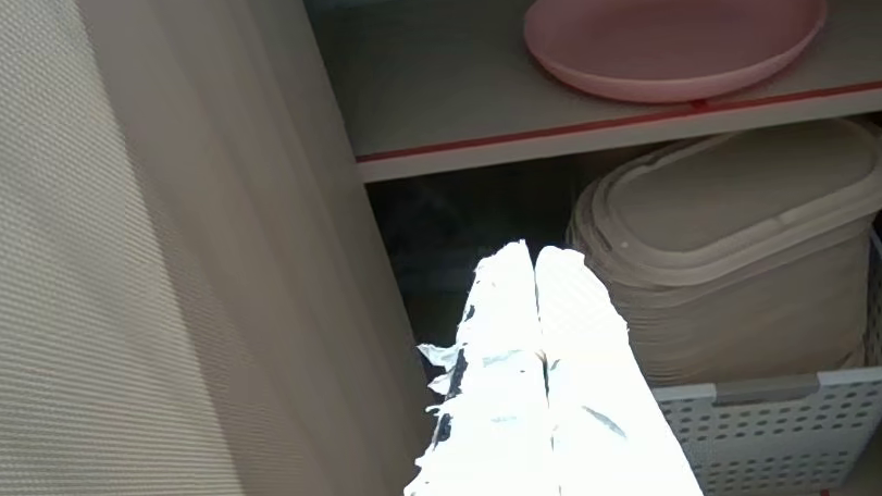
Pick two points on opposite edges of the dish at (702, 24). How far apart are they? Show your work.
Actual size ≈ 19.3 cm
Opposite edges: (525, 41), (827, 13)
Size in pixels = sqrt((827 - 525)^2 + (41 - 13)^2) = 303 px
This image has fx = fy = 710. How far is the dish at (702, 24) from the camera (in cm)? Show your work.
Distance = focal length * actual size / size in pixels = 710 * 19.3 / 303 = 45.2 cm
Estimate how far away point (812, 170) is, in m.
0.509
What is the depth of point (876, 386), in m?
0.549
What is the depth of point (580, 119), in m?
0.446
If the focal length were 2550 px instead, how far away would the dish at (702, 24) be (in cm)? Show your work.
Distance = focal length * actual size / size in pixels = 2550 * 19.3 / 303 = 162.4 cm
